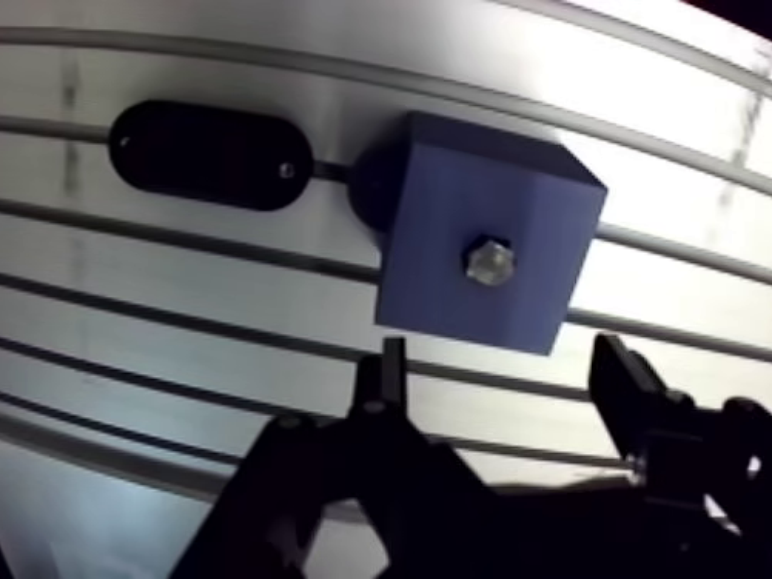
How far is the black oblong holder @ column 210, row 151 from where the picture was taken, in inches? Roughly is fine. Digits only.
10
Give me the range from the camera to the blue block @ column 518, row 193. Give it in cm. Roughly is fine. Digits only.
21
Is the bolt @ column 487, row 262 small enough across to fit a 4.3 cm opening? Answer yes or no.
Yes.
